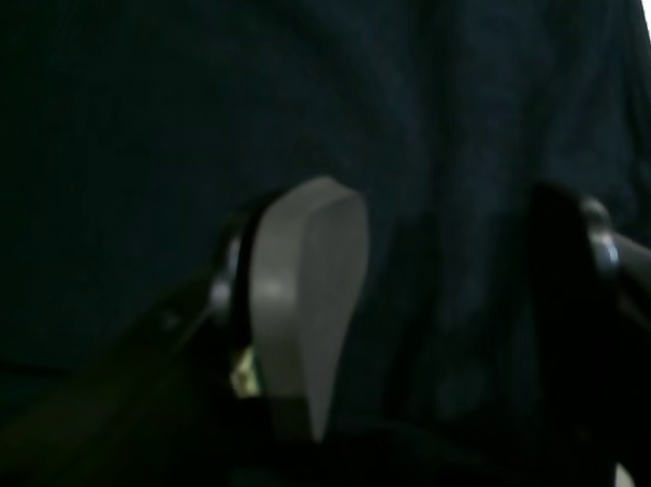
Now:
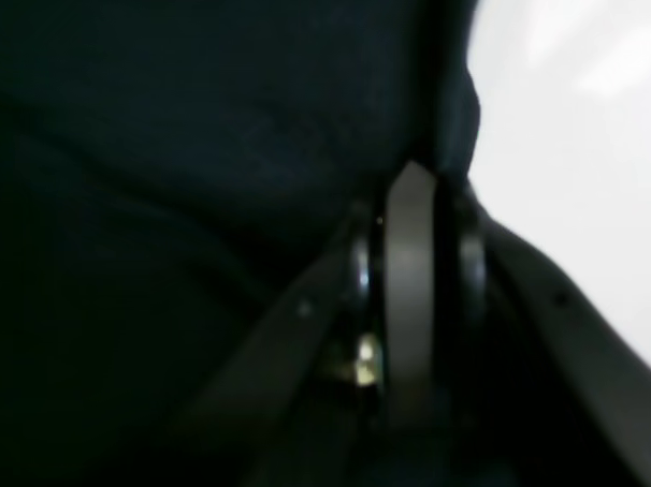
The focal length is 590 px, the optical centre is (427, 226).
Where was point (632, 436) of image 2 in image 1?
on the gripper
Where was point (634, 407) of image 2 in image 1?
on the gripper
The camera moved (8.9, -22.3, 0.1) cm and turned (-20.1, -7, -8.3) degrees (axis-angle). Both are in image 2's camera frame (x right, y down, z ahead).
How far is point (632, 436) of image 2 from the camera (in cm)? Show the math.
In image 1: it moves with the camera, so can't triangulate
Depth by eye ≈ 5.7 cm
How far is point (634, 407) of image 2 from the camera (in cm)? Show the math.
In image 1: it moves with the camera, so can't triangulate
Depth by eye ≈ 6.0 cm
